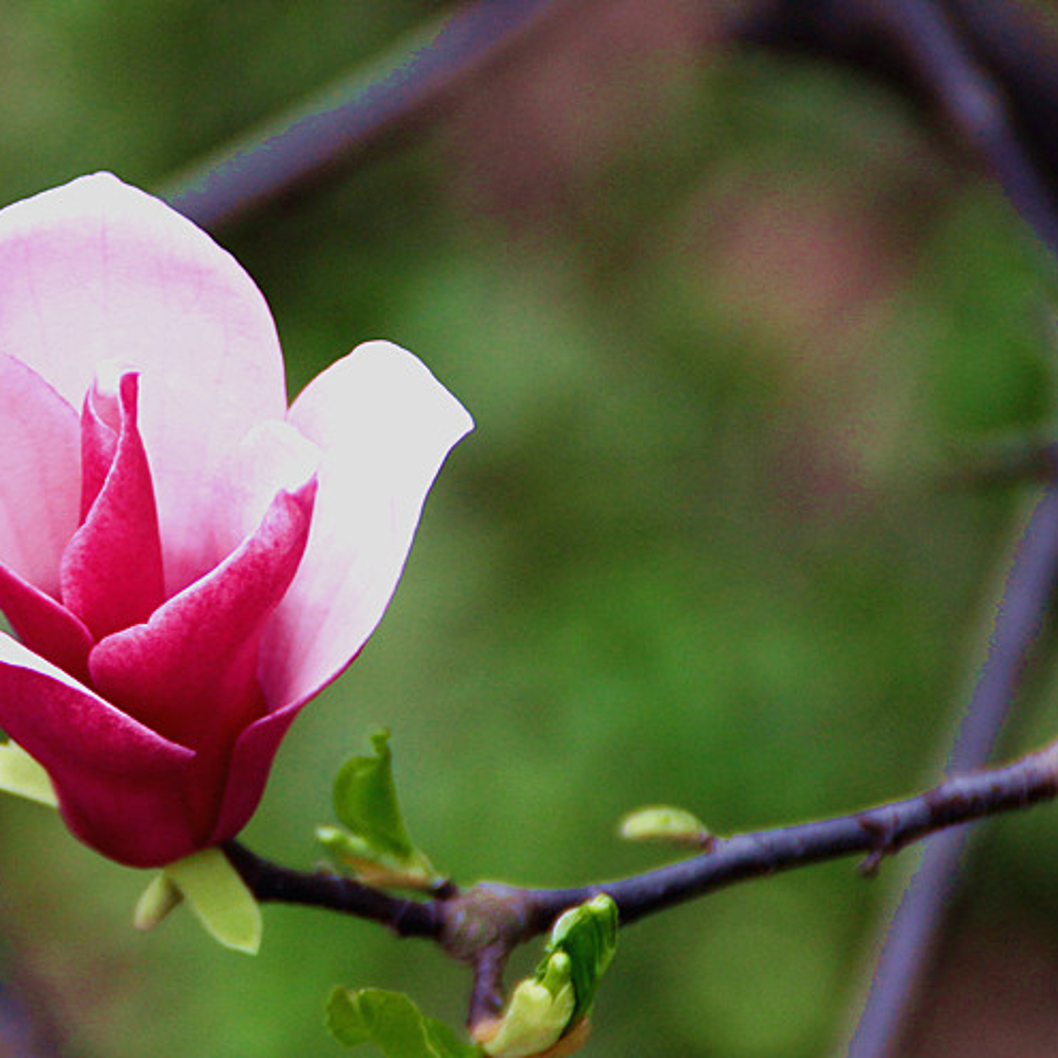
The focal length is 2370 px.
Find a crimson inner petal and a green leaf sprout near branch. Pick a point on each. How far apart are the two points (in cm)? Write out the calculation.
Crimson inner petal: pixel (114, 524), depth ≈ 27.4 cm
Green leaf sprout near branch: pixel (375, 826), depth ≈ 29.5 cm
Difference in the image plane ≈ 4.9 cm
Depth difference = 29.5 - 27.4 = 2.1 cm
Distance = sqrt(difference in the image plane^2 + depth difference^2) = sqrt(4.9^2 + 2.1^2) = 5.3 cm
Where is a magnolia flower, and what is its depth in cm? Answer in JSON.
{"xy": [152, 507], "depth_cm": 27.7}
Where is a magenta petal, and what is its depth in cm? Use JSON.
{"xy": [355, 509], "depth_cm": 28.0}
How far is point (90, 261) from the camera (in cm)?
28.6
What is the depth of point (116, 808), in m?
0.28
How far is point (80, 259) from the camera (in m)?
0.29
